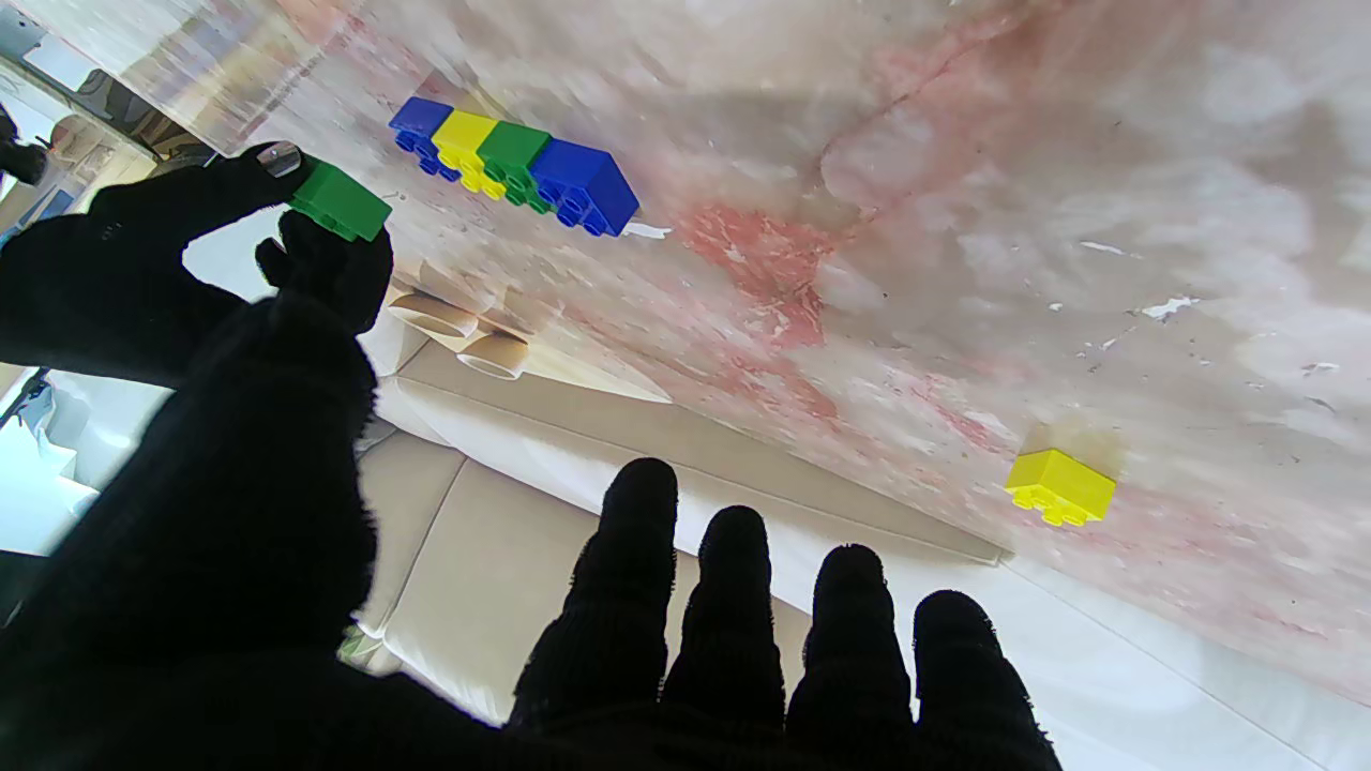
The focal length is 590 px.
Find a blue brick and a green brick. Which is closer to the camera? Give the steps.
Blue brick: at (578, 175), depth ≈ 22.9 cm
Green brick: at (340, 205), depth ≈ 25.5 cm
Comparison: 22.9 < 25.5
Closer: blue brick
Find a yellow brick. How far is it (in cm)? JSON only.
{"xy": [1054, 485], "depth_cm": 25.9}
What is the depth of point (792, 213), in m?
0.20
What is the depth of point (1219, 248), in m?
0.13
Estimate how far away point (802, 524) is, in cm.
53.4
